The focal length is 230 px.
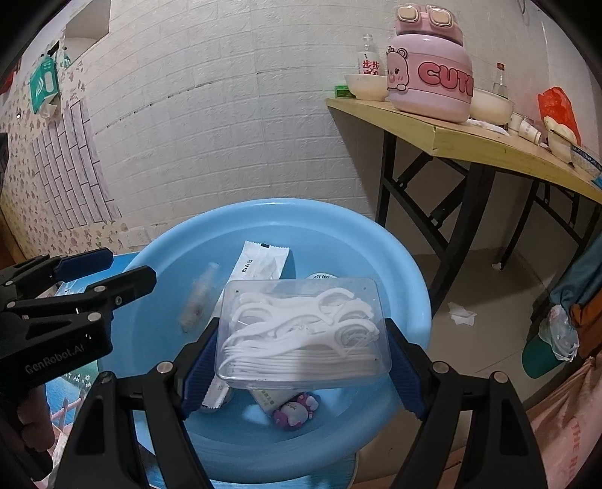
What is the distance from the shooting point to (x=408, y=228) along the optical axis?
886mm

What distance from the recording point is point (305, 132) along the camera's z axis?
2.123ft

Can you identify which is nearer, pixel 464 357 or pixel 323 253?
pixel 323 253

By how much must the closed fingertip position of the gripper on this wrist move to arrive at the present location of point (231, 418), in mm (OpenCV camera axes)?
(-60, 97, 21)

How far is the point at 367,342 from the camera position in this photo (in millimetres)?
98

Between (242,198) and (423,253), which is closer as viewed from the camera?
(242,198)

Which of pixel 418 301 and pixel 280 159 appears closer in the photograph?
pixel 418 301

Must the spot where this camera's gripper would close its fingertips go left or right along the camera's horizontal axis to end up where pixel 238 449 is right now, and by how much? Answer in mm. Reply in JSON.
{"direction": "left", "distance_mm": 32}

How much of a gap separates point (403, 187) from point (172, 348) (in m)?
0.608

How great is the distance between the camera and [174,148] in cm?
63.7

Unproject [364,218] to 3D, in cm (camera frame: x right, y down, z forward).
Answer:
(5.8, -3.7, 20.8)

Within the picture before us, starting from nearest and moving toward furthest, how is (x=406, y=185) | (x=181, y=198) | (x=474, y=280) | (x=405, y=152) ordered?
(x=406, y=185) → (x=405, y=152) → (x=181, y=198) → (x=474, y=280)

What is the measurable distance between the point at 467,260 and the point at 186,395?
52.93 inches

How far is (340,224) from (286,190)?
597 millimetres

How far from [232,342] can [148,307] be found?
0.469 ft

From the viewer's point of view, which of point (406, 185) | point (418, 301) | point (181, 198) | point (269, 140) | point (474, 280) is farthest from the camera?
point (474, 280)

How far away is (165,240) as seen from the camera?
21.4 cm

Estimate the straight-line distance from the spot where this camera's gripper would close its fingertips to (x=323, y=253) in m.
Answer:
0.121

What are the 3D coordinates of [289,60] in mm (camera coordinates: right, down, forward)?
(-35, -578, 489)

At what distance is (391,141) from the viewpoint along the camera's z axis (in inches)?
21.85

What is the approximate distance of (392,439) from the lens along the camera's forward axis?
1.739 ft

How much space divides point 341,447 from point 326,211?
0.671ft

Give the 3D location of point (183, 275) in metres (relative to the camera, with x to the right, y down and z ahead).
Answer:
(-0.129, 0.019, 0.227)

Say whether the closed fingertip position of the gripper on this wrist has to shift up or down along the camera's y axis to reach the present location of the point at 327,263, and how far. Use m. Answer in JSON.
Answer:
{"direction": "up", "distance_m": 0.031}

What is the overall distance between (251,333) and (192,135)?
2.492 ft

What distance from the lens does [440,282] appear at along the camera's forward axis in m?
0.380

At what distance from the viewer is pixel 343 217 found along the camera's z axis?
0.220 m
